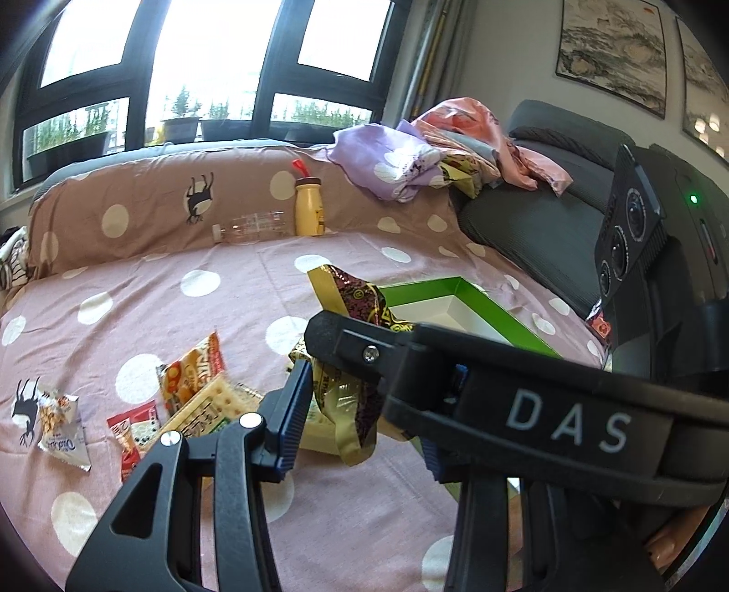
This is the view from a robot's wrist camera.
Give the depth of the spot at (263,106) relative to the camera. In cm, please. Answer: Around 95 cm.
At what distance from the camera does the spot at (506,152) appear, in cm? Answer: It's roughly 73 cm from the lens.
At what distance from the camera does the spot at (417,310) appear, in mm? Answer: It's roughly 399 mm from the lens.
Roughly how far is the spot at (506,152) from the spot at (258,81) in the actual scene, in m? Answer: I get 1.06 m.
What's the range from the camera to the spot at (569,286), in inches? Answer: 25 in or so.
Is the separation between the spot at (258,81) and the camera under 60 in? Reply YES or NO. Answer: YES
